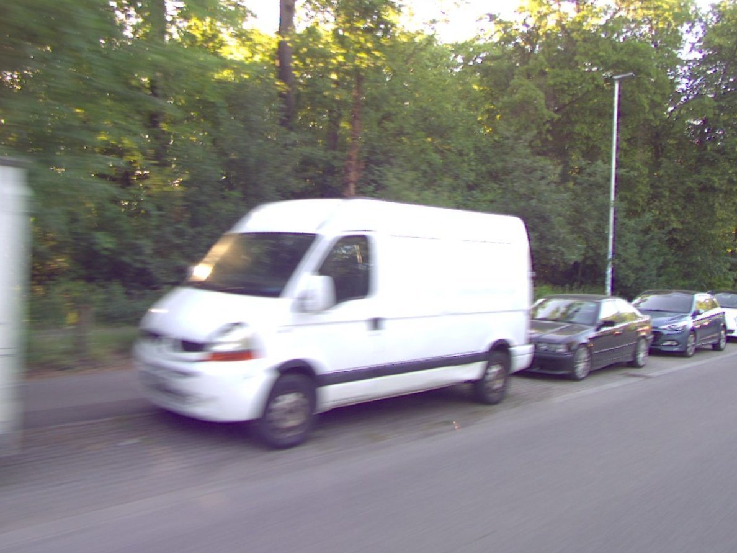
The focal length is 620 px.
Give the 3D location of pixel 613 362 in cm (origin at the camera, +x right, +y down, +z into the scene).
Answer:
(426, 147, 1161)

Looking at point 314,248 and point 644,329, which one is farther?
point 644,329

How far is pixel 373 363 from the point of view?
6518mm

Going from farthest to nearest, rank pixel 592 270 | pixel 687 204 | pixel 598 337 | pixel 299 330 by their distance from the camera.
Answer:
pixel 687 204
pixel 592 270
pixel 598 337
pixel 299 330

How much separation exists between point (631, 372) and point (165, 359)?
355 inches

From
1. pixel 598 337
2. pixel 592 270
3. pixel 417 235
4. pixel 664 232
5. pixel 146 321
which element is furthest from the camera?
pixel 664 232

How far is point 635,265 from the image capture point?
86.4 feet

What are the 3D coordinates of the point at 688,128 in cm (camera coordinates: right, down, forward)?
(1828, -826, 3896)

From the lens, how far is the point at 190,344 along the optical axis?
5.61 meters

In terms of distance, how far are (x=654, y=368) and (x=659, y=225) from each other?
21.7 meters

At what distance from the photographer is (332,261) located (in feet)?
20.1

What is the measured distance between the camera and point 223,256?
6.66m

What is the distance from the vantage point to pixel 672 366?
12729 mm

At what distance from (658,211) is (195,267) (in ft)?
97.1

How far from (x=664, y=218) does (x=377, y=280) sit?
2900 cm

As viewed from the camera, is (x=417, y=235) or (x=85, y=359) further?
(x=85, y=359)

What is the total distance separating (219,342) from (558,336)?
22.2ft

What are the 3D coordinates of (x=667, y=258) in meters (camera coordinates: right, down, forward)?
(13.59, -0.78, 30.85)

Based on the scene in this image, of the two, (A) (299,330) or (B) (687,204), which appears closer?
(A) (299,330)

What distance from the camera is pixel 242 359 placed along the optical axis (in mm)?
5364

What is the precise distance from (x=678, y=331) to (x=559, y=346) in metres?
5.87

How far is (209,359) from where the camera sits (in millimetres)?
5386

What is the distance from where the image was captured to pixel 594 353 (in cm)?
1105
